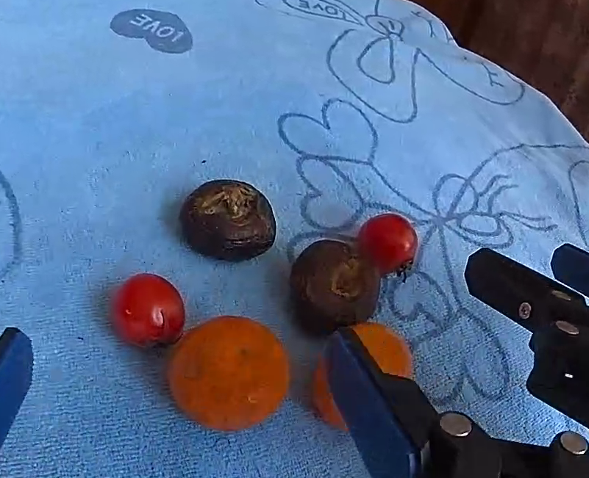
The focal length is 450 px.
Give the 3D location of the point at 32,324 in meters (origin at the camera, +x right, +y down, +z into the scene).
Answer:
(-0.096, 0.034, 0.146)

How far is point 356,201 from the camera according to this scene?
24.6 cm

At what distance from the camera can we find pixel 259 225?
192mm

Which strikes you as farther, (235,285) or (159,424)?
(235,285)

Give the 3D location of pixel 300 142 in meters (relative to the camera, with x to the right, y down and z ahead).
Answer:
(0.005, -0.057, 0.265)

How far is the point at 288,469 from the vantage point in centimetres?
14.4

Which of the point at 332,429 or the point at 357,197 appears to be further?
the point at 357,197

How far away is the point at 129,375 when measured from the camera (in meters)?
0.148

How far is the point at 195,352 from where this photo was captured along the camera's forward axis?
13.5 centimetres

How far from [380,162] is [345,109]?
53mm

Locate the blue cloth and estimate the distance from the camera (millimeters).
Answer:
(34, 87), 232 millimeters

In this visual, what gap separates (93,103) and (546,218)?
12.51 inches

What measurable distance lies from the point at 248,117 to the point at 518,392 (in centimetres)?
21.6

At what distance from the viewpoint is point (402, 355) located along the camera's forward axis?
0.524 ft

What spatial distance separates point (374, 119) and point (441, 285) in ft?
0.446

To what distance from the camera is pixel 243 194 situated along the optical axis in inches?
7.65

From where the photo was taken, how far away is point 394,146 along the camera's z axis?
0.963 feet

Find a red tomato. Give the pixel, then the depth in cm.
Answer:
(147, 308), 14.8 cm

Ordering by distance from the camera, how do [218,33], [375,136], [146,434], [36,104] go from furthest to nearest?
[218,33]
[375,136]
[36,104]
[146,434]
